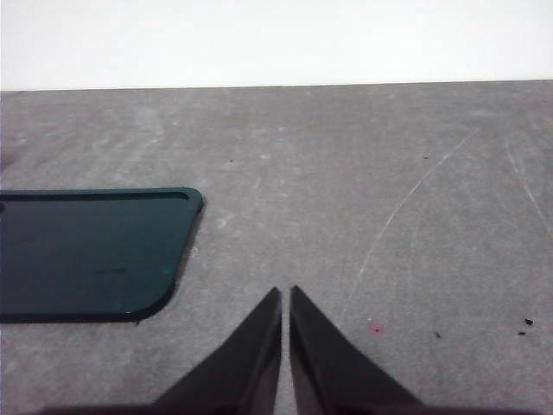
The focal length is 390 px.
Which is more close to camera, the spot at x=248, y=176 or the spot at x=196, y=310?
Comparing the spot at x=248, y=176 and the spot at x=196, y=310, the smaller distance from the camera belongs to the spot at x=196, y=310.

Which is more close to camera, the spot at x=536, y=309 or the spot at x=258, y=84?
Comparing the spot at x=536, y=309 and the spot at x=258, y=84, the smaller distance from the camera belongs to the spot at x=536, y=309.

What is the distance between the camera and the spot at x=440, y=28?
The spot at x=440, y=28 has a depth from the camera of 63.1 cm.

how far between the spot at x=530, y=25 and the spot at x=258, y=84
The estimated distance from the spot at x=258, y=84 to the spot at x=530, y=25 is 45.1 cm.

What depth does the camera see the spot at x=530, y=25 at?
The distance between the camera and the spot at x=530, y=25 comes out to 62.4 cm.

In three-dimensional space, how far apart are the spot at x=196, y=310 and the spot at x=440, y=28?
A string stretched from the spot at x=196, y=310 to the spot at x=440, y=28 would measure 59.7 cm.

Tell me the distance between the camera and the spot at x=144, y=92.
In camera coordinates, the spot at x=144, y=92 has a depth of 68.3 cm.

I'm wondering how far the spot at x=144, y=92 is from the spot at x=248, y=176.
The segment joining the spot at x=248, y=176 and the spot at x=144, y=92 has a length of 36.7 cm.

